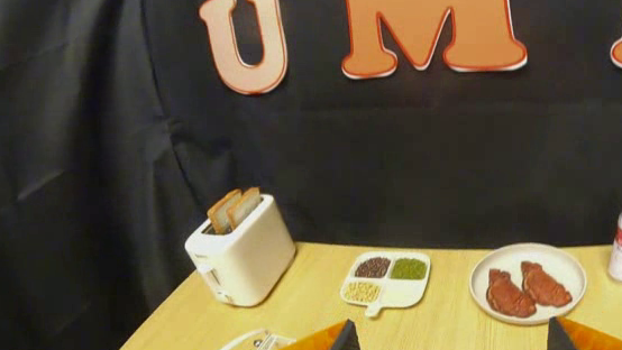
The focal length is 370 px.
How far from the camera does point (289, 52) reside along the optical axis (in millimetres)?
738

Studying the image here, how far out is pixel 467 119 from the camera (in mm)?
597

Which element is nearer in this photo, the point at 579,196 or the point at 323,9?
the point at 579,196

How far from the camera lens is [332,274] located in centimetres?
68.5

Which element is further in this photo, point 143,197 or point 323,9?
point 143,197

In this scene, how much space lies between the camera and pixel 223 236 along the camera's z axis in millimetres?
619

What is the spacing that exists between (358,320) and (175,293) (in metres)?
0.457

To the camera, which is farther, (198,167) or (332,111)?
(198,167)

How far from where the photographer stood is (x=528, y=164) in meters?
0.570

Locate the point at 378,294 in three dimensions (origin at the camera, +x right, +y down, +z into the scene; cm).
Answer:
(10.1, 22.5, 57.1)

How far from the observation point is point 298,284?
0.684m

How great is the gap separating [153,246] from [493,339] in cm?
95.8

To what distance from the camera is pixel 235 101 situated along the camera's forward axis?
88.6cm

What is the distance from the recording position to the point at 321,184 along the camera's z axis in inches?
33.50

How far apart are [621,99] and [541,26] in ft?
0.649

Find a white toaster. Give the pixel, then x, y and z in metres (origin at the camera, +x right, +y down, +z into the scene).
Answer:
[241,250], at (-0.125, 0.144, 0.617)

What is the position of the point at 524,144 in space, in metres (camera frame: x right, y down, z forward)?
(0.366, -0.064, 0.558)

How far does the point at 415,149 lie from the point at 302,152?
10.60 inches
